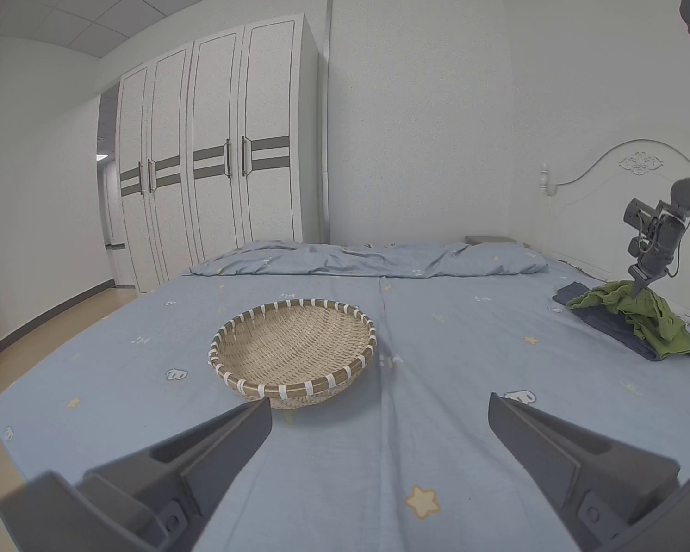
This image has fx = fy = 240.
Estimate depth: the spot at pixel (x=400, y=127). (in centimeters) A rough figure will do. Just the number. 165
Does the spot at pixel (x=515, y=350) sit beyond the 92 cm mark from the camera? no
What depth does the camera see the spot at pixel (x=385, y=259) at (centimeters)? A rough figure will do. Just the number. 94
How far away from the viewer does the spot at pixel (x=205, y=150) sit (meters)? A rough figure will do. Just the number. 1.35
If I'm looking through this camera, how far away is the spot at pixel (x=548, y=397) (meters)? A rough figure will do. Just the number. 0.27
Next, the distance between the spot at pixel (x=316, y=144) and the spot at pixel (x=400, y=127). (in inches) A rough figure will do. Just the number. 26
